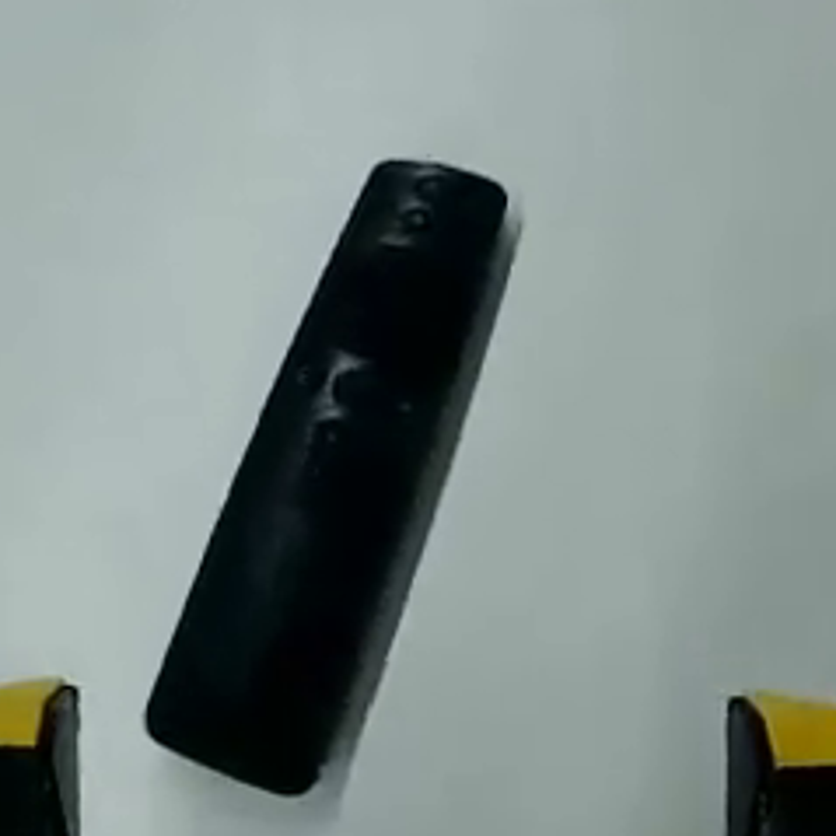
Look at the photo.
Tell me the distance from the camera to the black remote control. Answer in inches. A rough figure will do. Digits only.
5
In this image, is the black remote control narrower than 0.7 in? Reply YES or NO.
NO
